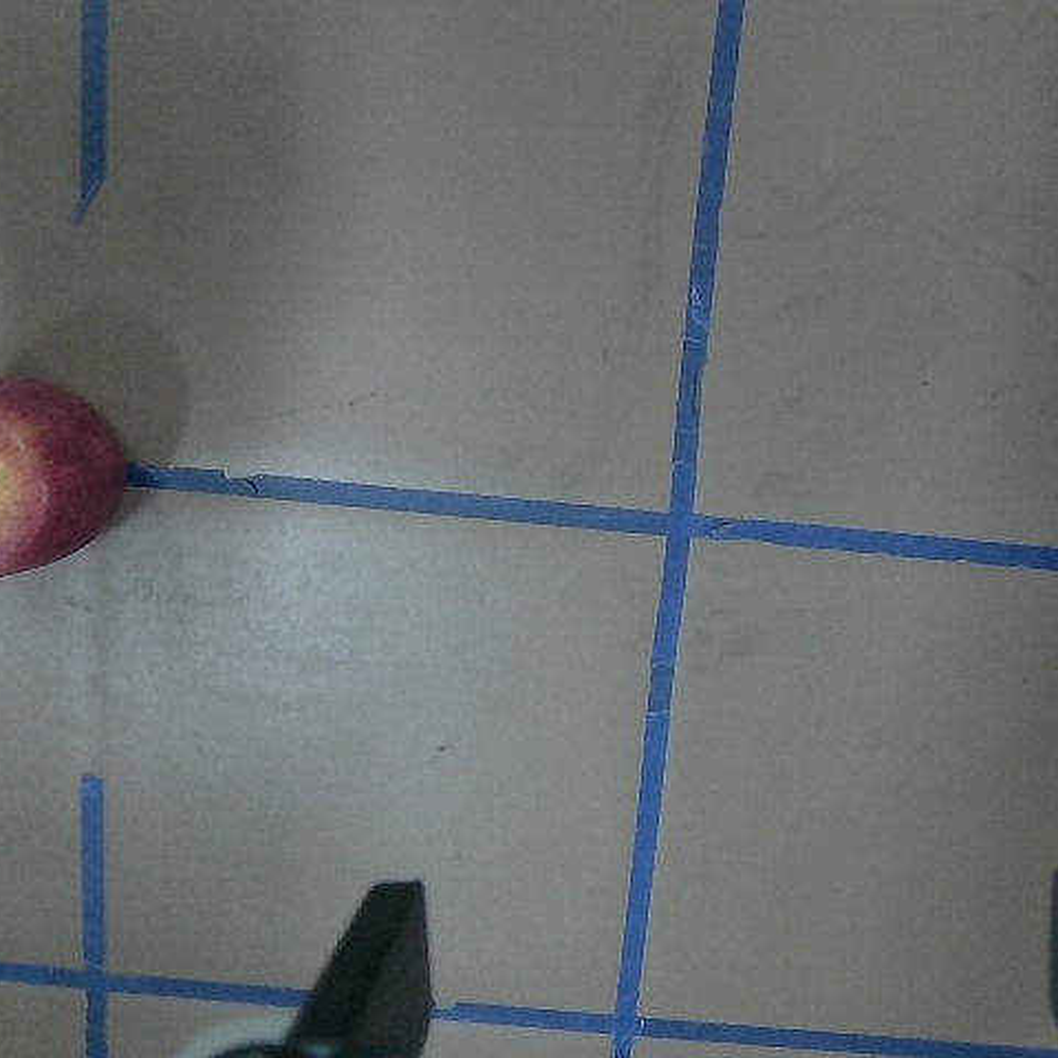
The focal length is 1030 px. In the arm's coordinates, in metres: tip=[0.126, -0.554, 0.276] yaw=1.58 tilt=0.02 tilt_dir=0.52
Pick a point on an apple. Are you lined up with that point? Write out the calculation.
Apple: at (31, 452)
Spot straight below the gripper: (680, 582)
Error right in the image ≈ -0.233 m
Error up in the image ≈ 0.063 m
Image right, in the arm's axes = (cos(yaw), sin(yaw)) = (cos(1.58), sin(1.58)) = (-0.009, 1.000)
Image up, in the arm's axes = (-sin(yaw), cos(yaw)) = (-1.000, -0.009)
Move = error right × image right + error up × image up = -0.233 × (-0.009, 1.000) + 0.063 × (-1.000, -0.009) = (-0.061, -0.234) m
Goal = tip + move = (0.126, -0.554) + (-0.061, -0.234) = (0.065, -0.788) m
Distance to move = √((-0.061)² + (-0.234)²) = 0.242 m
Lined up (within 0.02 m)? 0.242 ≥ 0.02, so no
